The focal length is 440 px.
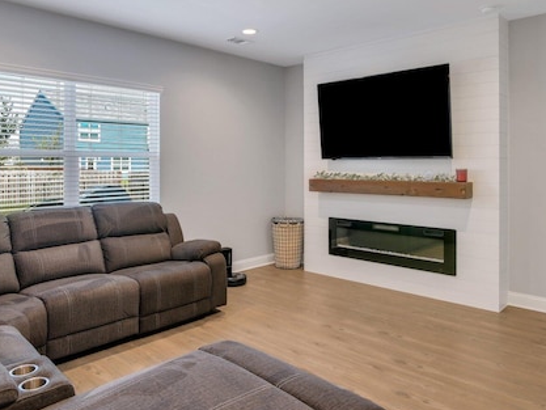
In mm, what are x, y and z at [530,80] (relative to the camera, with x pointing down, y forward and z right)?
(-1158, 4058, 2395)

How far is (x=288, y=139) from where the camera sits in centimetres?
623

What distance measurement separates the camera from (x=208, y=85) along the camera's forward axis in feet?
17.1

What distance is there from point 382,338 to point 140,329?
1.91m

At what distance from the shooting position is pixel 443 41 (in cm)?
435

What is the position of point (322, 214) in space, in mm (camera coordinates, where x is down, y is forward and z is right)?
(112, 5493, 623)

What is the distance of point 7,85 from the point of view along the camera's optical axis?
3.67m

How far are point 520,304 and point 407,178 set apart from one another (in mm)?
1610

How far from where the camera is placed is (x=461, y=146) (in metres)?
4.31

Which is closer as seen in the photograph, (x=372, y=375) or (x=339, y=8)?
(x=372, y=375)

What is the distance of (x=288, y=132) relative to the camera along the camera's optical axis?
623 centimetres

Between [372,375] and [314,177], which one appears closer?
[372,375]

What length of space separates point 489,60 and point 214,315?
11.4ft

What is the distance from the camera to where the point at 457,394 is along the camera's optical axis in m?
2.64

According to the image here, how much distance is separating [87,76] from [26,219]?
5.02ft

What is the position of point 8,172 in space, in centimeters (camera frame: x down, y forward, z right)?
(-29, 375, -231)

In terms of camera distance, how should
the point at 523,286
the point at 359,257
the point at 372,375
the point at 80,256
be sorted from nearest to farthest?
the point at 372,375
the point at 80,256
the point at 523,286
the point at 359,257

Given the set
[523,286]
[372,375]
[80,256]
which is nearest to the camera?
[372,375]

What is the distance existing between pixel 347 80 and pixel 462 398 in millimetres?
3515

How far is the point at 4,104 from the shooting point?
3.68 meters

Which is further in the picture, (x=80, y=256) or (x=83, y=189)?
(x=83, y=189)

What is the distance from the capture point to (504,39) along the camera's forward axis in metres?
4.10

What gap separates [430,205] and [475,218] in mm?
469
